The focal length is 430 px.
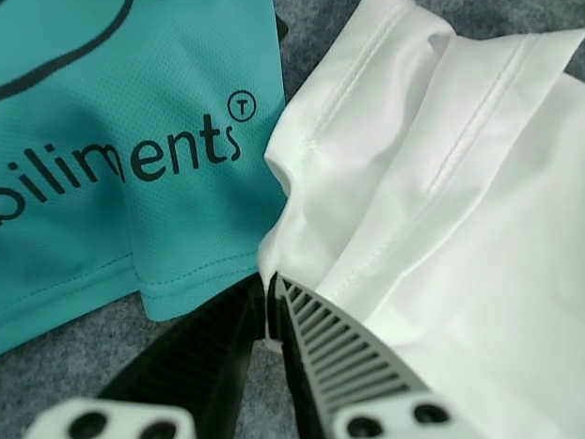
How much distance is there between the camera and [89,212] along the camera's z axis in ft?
0.49

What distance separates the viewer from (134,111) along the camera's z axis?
0.441 feet

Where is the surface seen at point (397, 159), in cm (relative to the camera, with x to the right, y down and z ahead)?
(4.1, -2.4, 16.8)

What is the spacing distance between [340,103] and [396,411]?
12.3cm

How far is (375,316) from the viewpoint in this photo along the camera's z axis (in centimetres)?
16.5

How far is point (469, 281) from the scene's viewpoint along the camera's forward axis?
17.7 centimetres

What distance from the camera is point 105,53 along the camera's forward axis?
0.13 m

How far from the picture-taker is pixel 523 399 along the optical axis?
17.8 cm

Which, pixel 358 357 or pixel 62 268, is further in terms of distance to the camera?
pixel 62 268

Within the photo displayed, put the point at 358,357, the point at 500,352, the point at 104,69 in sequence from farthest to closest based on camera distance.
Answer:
the point at 500,352 → the point at 104,69 → the point at 358,357

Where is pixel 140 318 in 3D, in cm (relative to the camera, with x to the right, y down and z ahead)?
(-6.3, 4.1, 17.6)

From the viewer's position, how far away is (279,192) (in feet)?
0.56

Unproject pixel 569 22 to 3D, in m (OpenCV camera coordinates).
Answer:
(0.127, -0.090, 0.197)

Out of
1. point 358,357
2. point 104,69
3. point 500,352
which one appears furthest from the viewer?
point 500,352

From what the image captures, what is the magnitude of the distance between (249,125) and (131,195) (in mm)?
50

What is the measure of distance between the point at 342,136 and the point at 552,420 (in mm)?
143

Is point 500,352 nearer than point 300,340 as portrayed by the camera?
No

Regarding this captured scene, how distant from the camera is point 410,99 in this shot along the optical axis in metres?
0.17

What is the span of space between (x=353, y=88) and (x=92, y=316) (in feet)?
0.46

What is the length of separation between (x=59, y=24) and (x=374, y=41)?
0.11 metres

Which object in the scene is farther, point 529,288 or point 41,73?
point 529,288

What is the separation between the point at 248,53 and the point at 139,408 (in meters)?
0.12

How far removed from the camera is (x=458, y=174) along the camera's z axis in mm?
166
